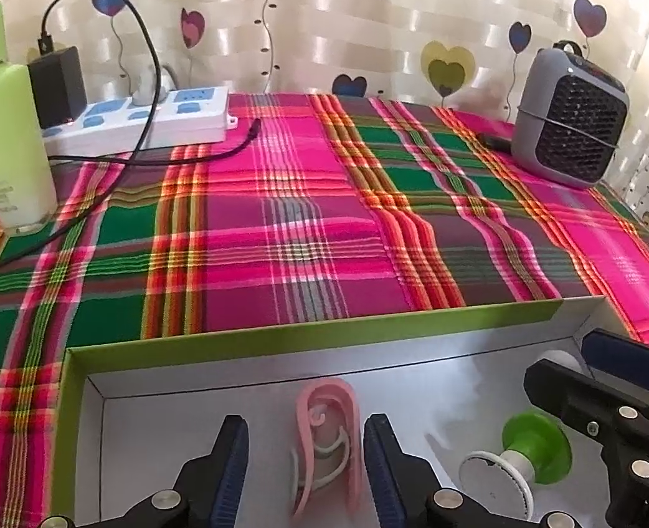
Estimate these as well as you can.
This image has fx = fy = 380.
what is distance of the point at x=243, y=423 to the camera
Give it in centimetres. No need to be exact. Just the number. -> 10
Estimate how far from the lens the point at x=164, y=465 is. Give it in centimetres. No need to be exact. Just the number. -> 11
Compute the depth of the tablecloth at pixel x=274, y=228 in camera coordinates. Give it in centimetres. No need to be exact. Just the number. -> 21
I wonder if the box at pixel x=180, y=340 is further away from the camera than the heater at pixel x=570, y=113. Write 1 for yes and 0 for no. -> 0
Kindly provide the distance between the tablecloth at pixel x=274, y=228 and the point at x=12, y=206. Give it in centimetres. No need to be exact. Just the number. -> 17
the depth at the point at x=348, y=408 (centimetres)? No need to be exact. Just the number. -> 12
